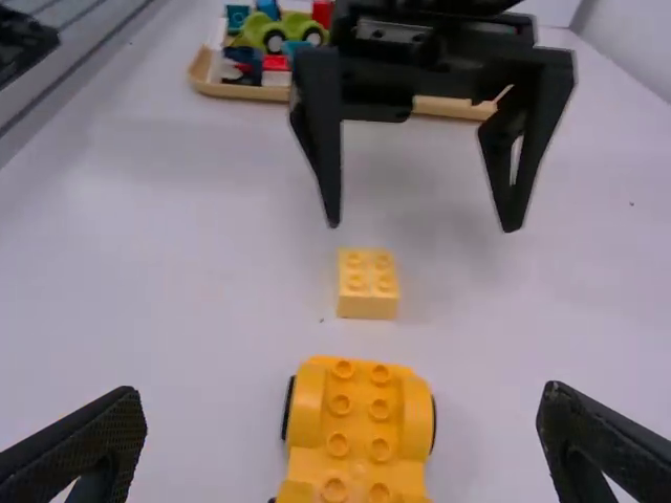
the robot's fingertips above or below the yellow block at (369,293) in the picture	below
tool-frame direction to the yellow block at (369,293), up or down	down
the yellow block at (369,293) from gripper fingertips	12.3 centimetres
